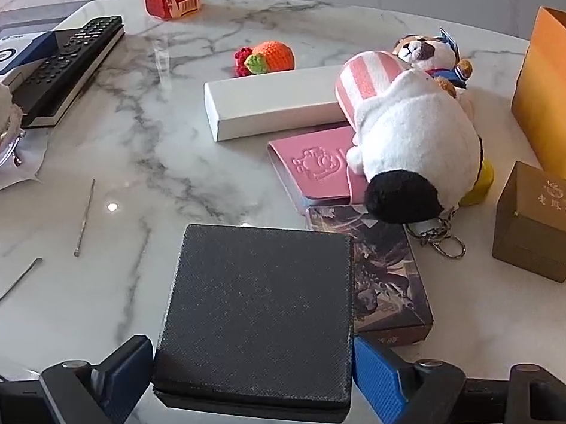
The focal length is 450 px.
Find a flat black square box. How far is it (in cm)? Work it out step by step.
Location: (259, 302)
Endpoints: (167, 314), (351, 330)
Size in pixels = sqrt((351 - 167)^2 + (330 - 314)^2) = 185 px
Physical size: about 6.0 cm
Distance from the camera = focal length * physical size / size in pixels = 450 * 6.0 / 185 = 14.6 cm
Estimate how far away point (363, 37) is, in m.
0.478
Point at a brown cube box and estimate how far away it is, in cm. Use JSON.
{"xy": [539, 222], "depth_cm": 22.8}
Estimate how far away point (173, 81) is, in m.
0.410
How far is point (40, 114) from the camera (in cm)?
36.3
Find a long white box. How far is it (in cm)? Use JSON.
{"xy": [277, 103], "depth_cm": 33.1}
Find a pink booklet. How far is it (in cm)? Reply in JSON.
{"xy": [314, 166], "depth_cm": 29.4}
